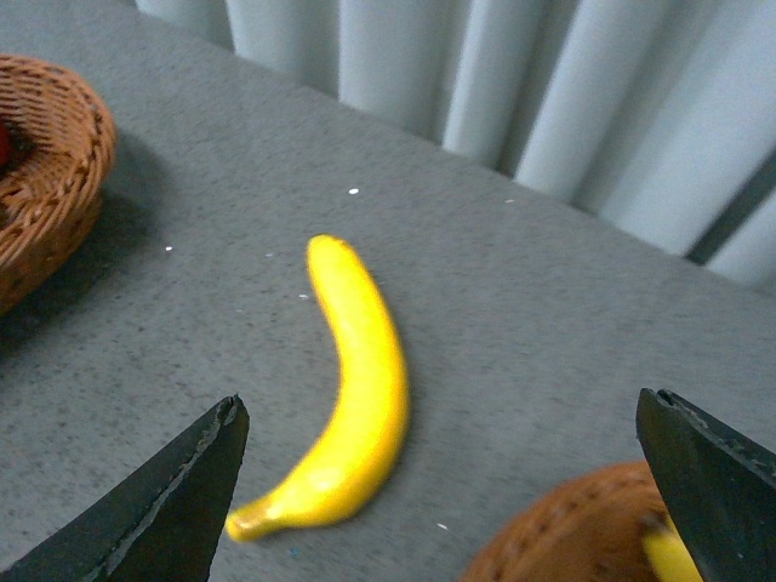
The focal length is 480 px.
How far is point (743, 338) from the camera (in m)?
0.337
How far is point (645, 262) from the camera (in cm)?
38.0
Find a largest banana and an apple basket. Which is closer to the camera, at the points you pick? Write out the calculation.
Largest banana: at (354, 454), depth ≈ 23.4 cm
Apple basket: at (33, 215), depth ≈ 28.0 cm
Depths: 23.4 < 28.0
Closer to the camera: largest banana
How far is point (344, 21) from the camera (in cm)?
41.9
